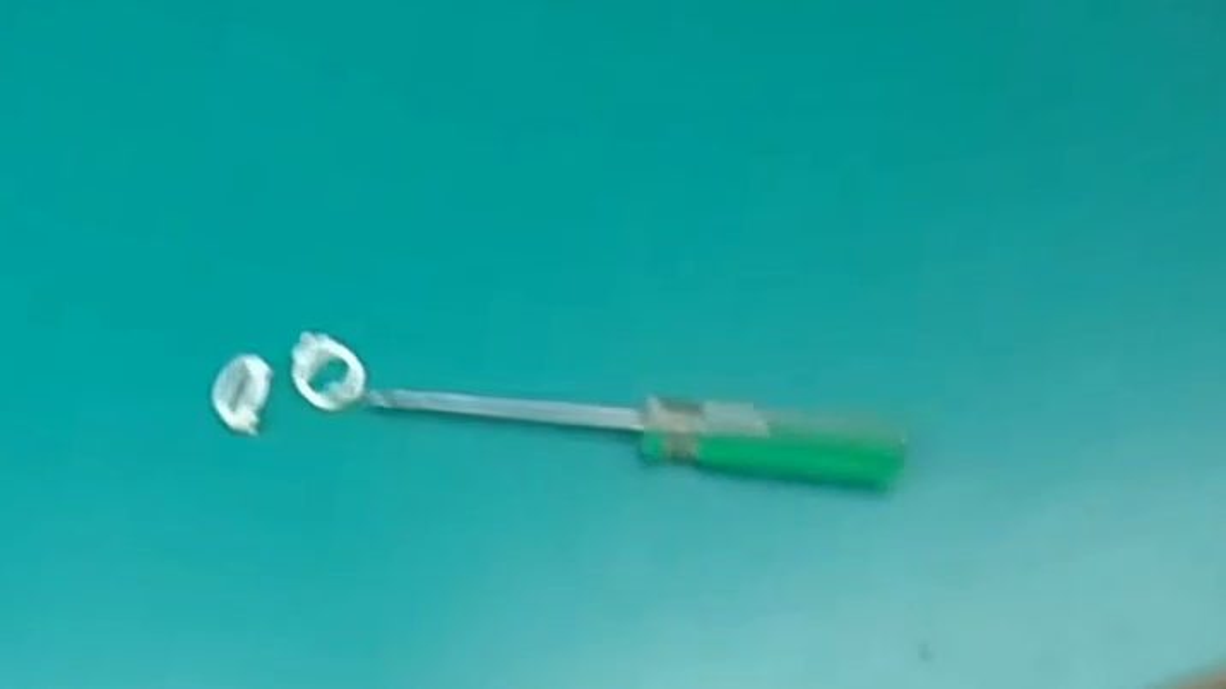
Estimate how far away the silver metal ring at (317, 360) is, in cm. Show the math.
Edge pixels: (327, 334), (327, 412)
True size across the view ≈ 1.8 cm
Apparent size = 412 - 334 = 78 px
Focal length ≈ 1250 px
Depth = focal length * true size / apparent size = 1250 * 1.8 / 78 = 28.8 cm
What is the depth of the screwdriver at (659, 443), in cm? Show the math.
Edge pixels: (369, 392), (906, 460)
True size across the view ≈ 11.8 cm
Apparent size = sqrt((906 - 369)^2 + (460 - 392)^2) = 541 px
Depth = focal length * true size / apparent size = 1250 * 11.8 / 541 = 27.3 cm
